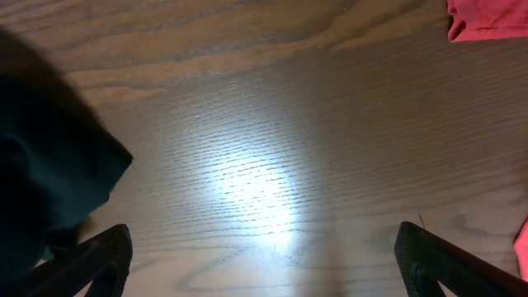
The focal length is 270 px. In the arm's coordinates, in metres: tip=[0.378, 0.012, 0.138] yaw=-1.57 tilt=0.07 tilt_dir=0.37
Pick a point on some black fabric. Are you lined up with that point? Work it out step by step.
Black fabric: pixel (64, 162)
Going straight down, the gripper lands at: (267, 126)
Gap right in the picture ≈ -0.176 m
Gap up in the picture ≈ -0.028 m
Picture right, in the arm's axes = (cos(yaw), sin(yaw)) = (cos(-1.57), sin(-1.57)) = (0.001, -1.000)
Picture up, in the arm's axes = (-sin(yaw), cos(yaw)) = (1.000, 0.001)
Move = gap right * picture right + gap up * picture up = -0.176 * (0.001, -1.000) + (-0.028) * (1.000, 0.001) = (-0.028, 0.176) m
Goal = tip + move = (0.378, 0.012) + (-0.028, 0.176) = (0.350, 0.188) m
Distance to move = sqrt((-0.028)^2 + 0.176^2) = 0.178 m
Lined up (within 0.02 m)? 0.178 >= 0.02, so no
